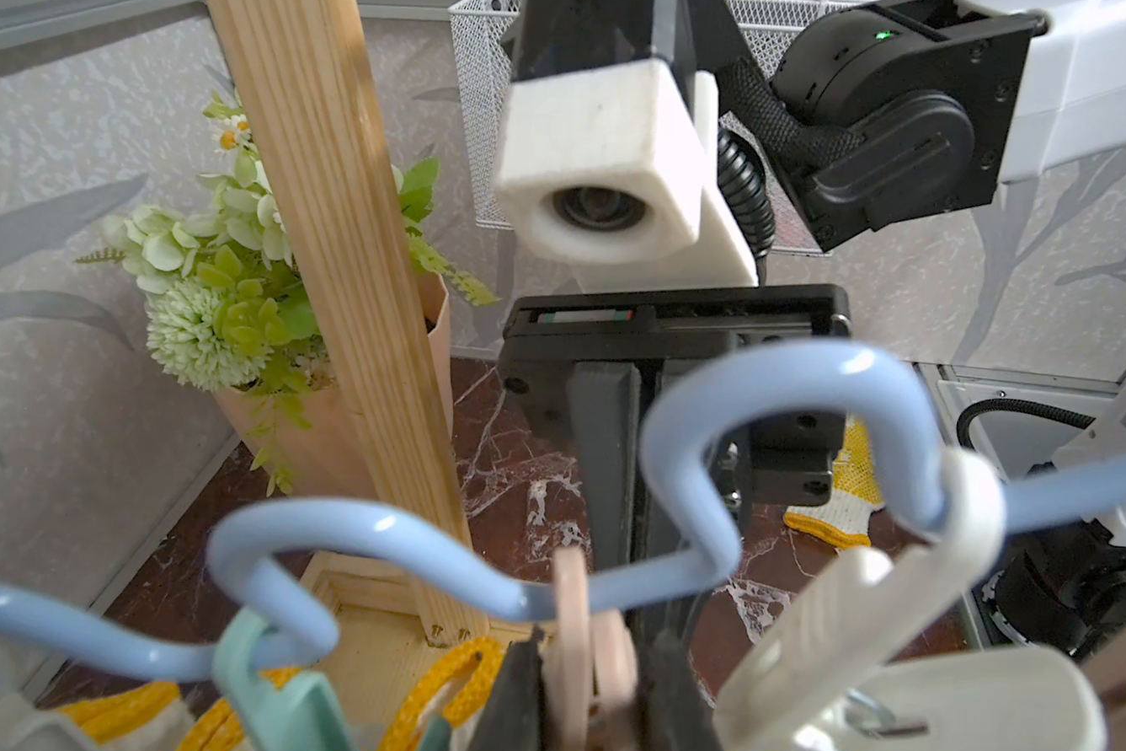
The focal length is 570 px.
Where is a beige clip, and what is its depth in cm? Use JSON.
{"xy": [589, 662], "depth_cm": 7.3}
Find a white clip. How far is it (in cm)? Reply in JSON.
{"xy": [824, 718], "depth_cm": 8.4}
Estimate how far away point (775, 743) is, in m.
0.085
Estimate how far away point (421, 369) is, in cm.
28.4
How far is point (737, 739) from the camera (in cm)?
9.3
